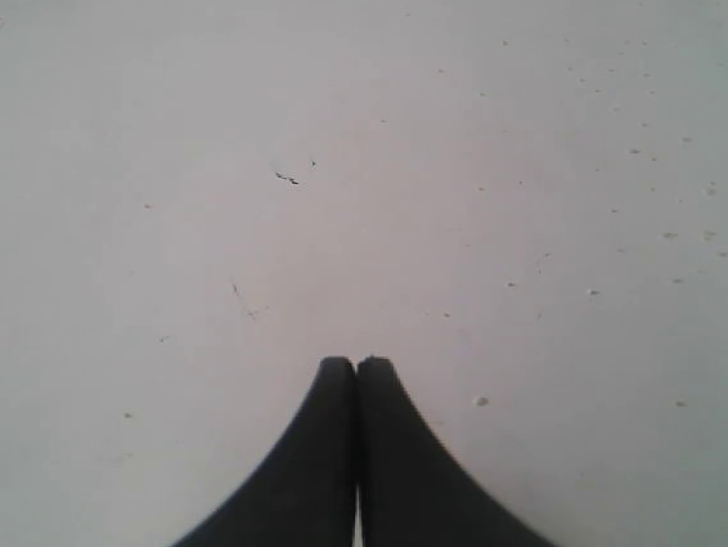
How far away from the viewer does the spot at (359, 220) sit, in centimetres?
Around 29.6 centimetres.
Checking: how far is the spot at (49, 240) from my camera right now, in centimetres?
Around 29.5 centimetres.
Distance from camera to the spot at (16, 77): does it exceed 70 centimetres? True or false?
False.
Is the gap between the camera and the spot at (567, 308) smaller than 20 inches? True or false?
True.
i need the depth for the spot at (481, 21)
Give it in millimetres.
Around 396 millimetres.
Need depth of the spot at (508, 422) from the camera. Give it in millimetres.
Around 237 millimetres.
